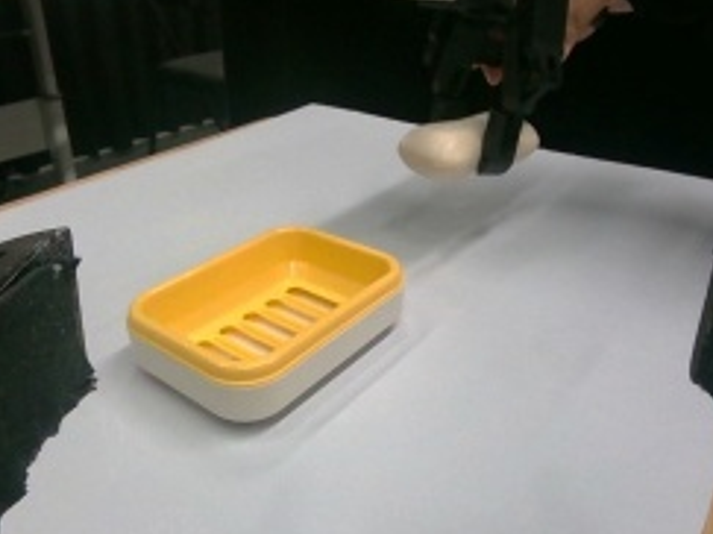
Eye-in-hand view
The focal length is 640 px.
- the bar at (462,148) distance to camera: 37.9 cm.
